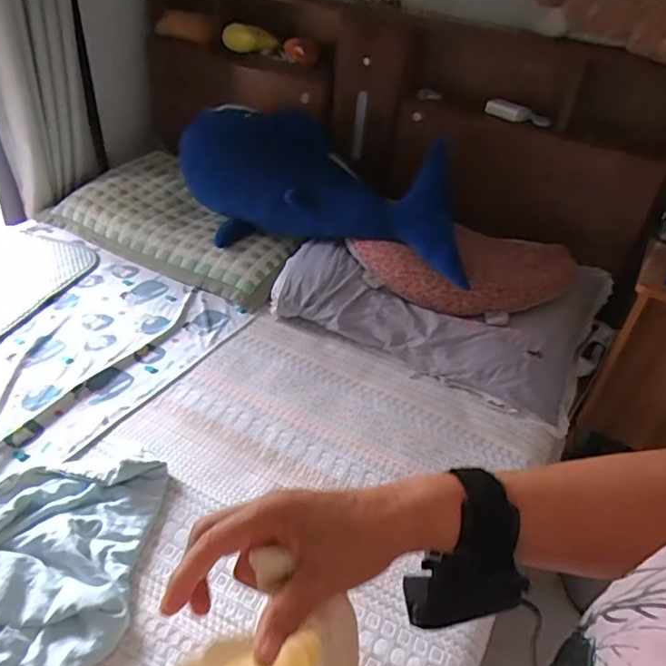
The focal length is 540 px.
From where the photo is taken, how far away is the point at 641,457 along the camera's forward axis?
0.350 m

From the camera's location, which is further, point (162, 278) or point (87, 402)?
point (162, 278)

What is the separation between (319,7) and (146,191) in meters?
0.671

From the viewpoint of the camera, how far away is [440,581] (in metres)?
0.315

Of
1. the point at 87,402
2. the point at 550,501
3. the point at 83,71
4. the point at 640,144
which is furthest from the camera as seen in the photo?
the point at 83,71

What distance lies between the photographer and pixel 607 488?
0.329 metres

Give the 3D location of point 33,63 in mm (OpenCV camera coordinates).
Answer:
(-733, -659, 1352)

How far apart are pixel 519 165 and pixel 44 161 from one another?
1.261 m

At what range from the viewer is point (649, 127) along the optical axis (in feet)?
3.858

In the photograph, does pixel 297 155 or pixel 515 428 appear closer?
pixel 515 428

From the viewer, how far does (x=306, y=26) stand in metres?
1.317

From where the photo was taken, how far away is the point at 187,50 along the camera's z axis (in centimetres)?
152.9

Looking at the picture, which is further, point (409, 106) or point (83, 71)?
point (83, 71)

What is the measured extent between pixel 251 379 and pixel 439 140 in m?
0.742

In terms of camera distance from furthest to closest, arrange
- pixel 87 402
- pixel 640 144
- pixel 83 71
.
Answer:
1. pixel 83 71
2. pixel 640 144
3. pixel 87 402

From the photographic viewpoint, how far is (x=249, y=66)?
147.7 centimetres

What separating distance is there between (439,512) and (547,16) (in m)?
1.237

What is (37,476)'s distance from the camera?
0.884 metres

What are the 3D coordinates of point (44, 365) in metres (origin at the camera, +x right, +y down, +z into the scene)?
(-0.585, 0.066, 1.106)

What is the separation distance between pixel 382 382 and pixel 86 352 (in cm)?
62.9

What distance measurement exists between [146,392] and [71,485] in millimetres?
253

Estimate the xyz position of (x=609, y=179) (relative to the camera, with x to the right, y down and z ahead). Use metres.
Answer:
(0.662, -0.368, 1.302)

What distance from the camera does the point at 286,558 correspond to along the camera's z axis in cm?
28.9
